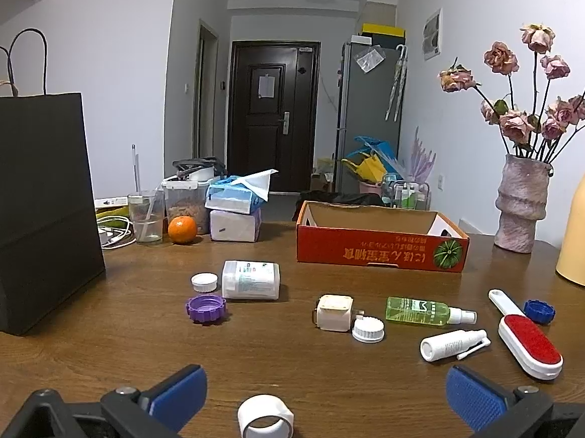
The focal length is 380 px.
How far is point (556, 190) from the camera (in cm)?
104.7
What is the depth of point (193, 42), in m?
2.920
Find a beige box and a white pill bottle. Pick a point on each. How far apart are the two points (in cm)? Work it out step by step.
Beige box: at (333, 312), depth ≈ 47.1 cm
White pill bottle: at (250, 281), depth ≈ 52.6 cm
Offset in the image plane ≈ 12.3 cm
Depth offset = 52.6 − 47.1 = 5.5 cm
Distance = √(offset in the image plane² + depth offset²) = √(12.3² + 5.5²) = 13.5 cm
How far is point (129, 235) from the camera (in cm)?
78.6
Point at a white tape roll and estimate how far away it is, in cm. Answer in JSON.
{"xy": [265, 416], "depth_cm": 27.9}
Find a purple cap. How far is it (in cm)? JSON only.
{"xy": [206, 308], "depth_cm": 48.7}
